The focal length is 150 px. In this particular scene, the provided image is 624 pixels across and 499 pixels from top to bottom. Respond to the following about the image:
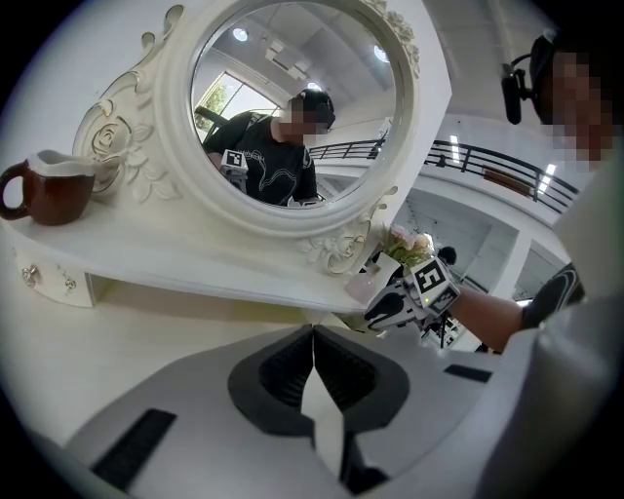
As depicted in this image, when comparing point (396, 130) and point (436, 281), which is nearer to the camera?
point (436, 281)

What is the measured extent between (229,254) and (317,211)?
0.623 feet

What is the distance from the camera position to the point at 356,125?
4008mm

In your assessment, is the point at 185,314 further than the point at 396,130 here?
No

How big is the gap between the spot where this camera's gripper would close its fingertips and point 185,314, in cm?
21.1

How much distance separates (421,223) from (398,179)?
365.3 cm

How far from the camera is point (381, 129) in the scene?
133.46 inches

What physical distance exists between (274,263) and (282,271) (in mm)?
26

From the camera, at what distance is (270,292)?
201 millimetres

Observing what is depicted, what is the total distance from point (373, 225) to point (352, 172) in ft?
12.013

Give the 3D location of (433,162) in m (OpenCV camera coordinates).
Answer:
(2.338, -1.702, 2.085)

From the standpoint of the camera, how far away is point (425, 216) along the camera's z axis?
113.43 inches

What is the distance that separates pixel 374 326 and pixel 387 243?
25.6 cm

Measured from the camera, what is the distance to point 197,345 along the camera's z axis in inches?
5.76

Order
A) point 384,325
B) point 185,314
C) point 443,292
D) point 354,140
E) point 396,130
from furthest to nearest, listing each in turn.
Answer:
point 354,140 → point 396,130 → point 384,325 → point 443,292 → point 185,314

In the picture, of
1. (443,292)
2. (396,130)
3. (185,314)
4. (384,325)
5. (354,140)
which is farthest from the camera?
(354,140)

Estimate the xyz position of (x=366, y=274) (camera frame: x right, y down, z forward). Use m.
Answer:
(0.147, 0.063, 0.378)

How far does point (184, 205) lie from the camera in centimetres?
17.5

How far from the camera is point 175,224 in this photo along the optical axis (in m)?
0.177

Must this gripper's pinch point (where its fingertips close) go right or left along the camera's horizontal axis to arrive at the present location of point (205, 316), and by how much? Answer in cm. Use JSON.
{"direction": "left", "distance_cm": 17.5}

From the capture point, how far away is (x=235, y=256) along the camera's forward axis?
23.8 centimetres

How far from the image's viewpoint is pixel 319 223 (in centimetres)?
29.9

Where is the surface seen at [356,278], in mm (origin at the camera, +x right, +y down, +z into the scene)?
(121, 73, 381)

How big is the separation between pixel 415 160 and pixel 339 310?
1.880ft

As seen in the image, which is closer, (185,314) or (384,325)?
(185,314)

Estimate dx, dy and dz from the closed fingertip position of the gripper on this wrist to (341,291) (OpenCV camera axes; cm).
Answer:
(7.0, 5.2, 25.5)

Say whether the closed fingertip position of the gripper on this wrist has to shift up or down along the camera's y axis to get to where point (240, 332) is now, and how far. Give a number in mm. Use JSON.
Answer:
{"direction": "down", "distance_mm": 80}
